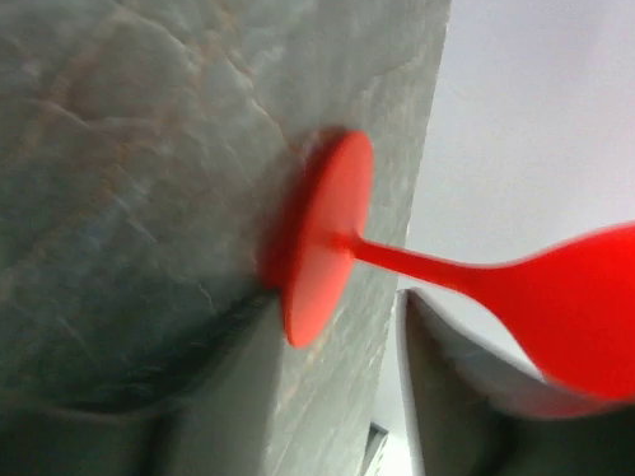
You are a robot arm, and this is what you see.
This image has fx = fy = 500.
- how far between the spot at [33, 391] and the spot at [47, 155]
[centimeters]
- Roughly 3.9 cm.
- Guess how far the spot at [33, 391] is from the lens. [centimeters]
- That's 8.2 cm.
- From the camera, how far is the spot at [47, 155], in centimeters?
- 7.1 cm, roughly.
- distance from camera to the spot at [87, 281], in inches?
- Estimated at 3.3 in.
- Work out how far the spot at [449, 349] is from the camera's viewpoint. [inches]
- Estimated at 3.8 in.
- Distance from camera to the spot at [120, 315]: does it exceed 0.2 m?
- no
